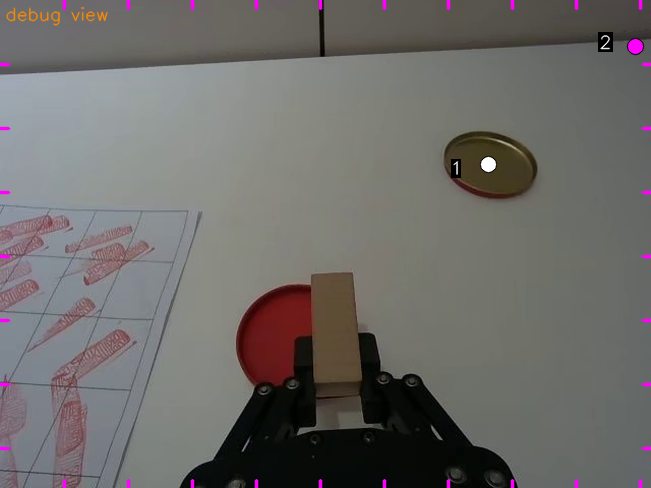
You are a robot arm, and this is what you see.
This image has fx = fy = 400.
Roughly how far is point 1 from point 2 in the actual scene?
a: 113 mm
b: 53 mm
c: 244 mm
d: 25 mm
c
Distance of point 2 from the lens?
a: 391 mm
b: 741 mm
a
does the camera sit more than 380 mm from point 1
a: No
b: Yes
a
